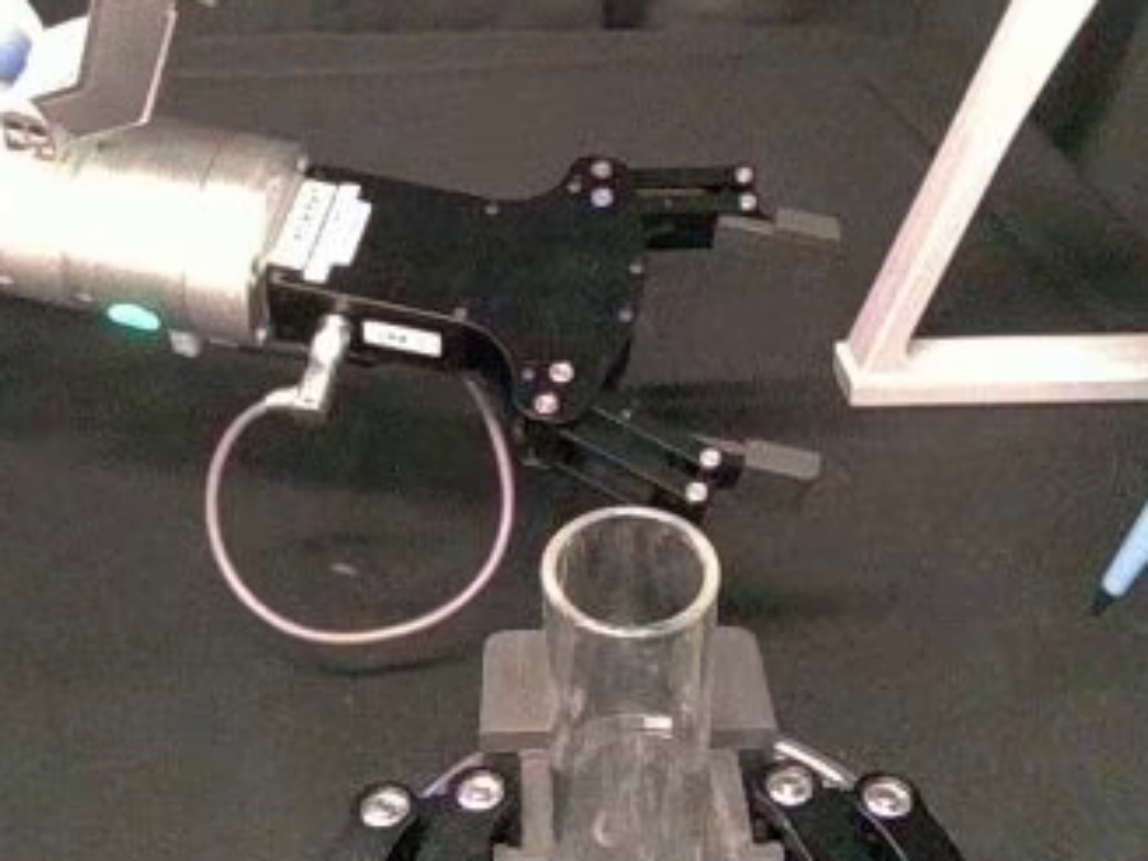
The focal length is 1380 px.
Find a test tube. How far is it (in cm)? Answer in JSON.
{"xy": [631, 575], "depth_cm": 14.6}
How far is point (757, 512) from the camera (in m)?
0.461
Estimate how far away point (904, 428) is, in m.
0.499
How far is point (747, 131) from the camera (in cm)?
69.3
